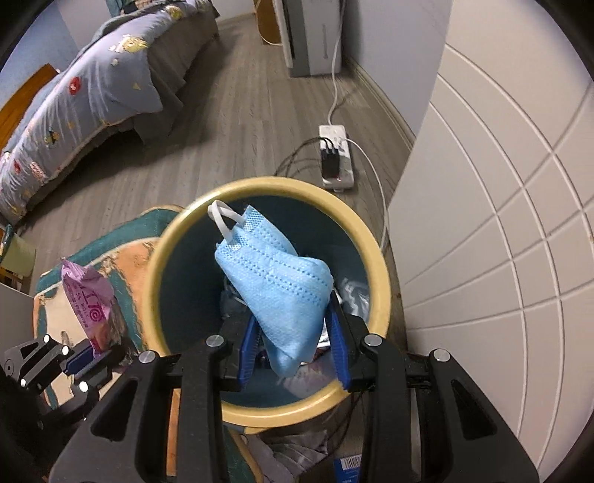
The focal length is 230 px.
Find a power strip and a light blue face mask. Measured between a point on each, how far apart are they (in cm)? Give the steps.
Power strip: at (335, 133), depth ≈ 59.4 cm
Light blue face mask: at (285, 289), depth ≈ 9.5 cm
Gap across the image ≈ 35.6 cm
Depth gap = 59.4 - 9.5 = 49.9 cm
Total distance = √(gap across the image² + depth gap²) = √(35.6² + 49.9²) = 61.3 cm
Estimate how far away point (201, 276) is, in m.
0.301
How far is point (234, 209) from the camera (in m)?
0.268
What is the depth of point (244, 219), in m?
0.115
